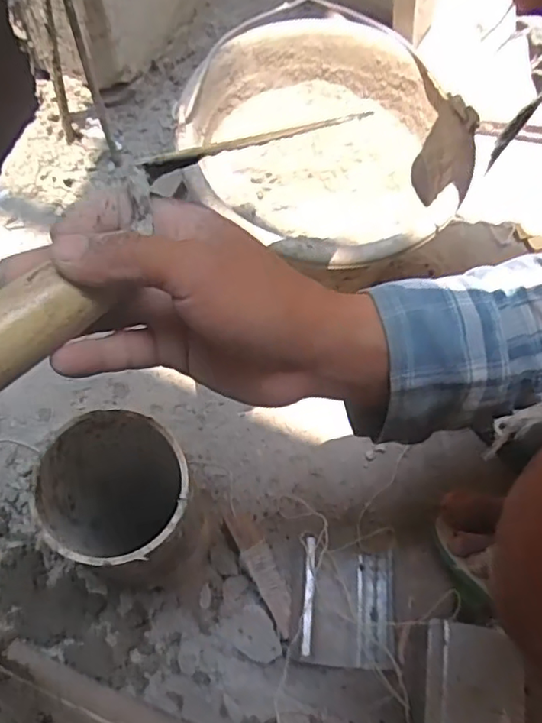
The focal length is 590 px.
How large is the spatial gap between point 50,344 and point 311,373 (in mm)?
112

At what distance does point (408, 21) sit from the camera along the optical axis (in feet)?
2.450

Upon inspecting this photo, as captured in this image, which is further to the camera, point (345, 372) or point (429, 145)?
point (429, 145)

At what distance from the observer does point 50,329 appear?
0.236m

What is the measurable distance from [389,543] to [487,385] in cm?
26.8

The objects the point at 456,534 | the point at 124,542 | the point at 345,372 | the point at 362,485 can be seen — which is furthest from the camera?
the point at 362,485

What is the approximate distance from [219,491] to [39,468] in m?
0.217

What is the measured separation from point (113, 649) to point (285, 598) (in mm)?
140

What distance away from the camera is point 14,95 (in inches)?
42.33

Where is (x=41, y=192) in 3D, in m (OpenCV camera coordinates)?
(-0.244, -0.175, 0.634)

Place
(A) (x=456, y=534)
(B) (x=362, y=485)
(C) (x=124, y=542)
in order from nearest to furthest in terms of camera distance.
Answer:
1. (C) (x=124, y=542)
2. (A) (x=456, y=534)
3. (B) (x=362, y=485)

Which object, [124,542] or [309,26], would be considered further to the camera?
[309,26]

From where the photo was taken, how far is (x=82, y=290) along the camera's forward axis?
24.2 centimetres

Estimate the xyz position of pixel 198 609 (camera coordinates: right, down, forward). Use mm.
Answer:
(-58, 197, 444)

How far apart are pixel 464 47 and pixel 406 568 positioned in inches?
35.97

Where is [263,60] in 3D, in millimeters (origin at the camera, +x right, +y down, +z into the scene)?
(-8, -263, 554)

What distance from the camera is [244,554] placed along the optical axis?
1.536ft

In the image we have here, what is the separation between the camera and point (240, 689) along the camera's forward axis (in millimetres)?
401

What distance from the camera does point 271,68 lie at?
563 mm

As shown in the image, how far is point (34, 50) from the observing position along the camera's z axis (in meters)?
0.605

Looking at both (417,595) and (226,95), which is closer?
(417,595)

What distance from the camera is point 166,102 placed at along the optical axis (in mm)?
680

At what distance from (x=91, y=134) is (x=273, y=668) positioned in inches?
21.31
